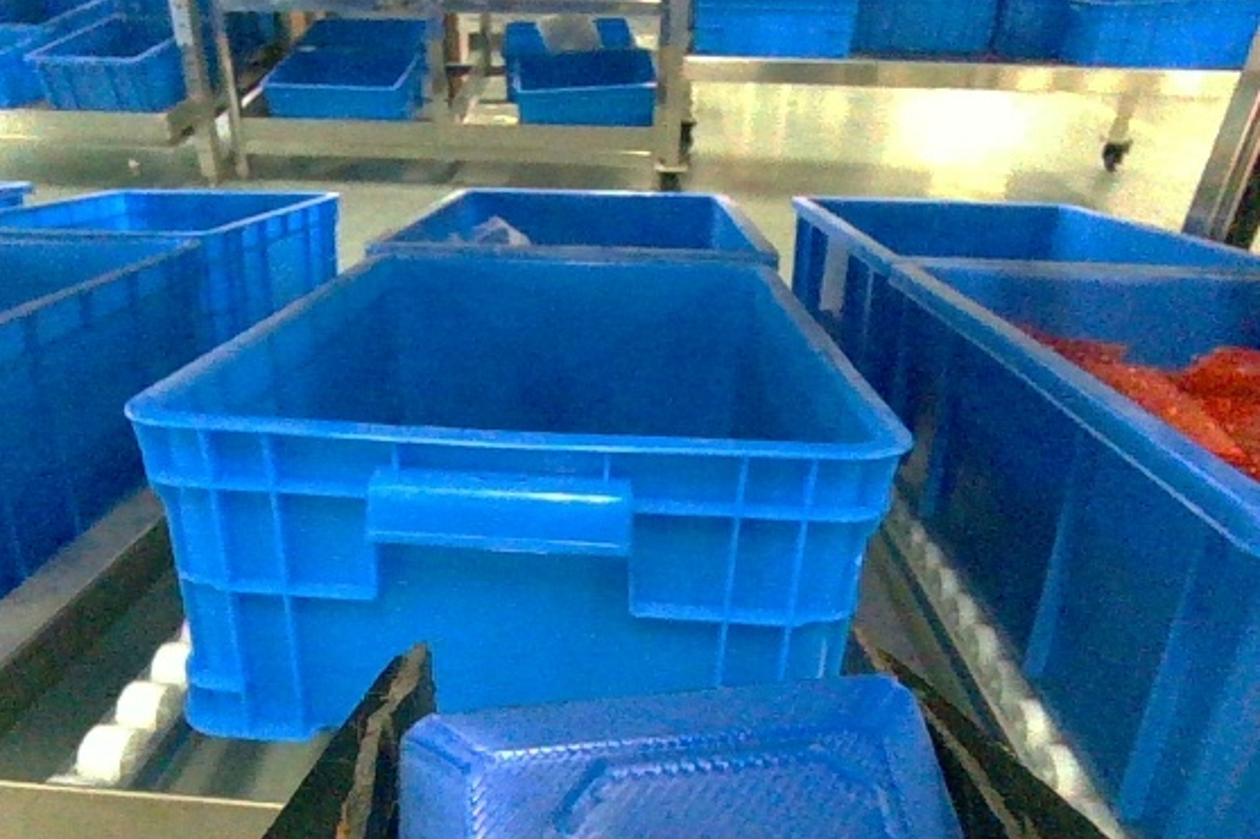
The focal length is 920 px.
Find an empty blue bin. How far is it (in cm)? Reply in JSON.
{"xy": [516, 464], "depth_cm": 34.8}
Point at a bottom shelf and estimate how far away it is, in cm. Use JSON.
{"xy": [19, 835], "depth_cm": 38.5}
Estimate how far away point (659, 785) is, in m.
0.06
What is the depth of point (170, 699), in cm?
45.9
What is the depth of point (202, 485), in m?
0.37
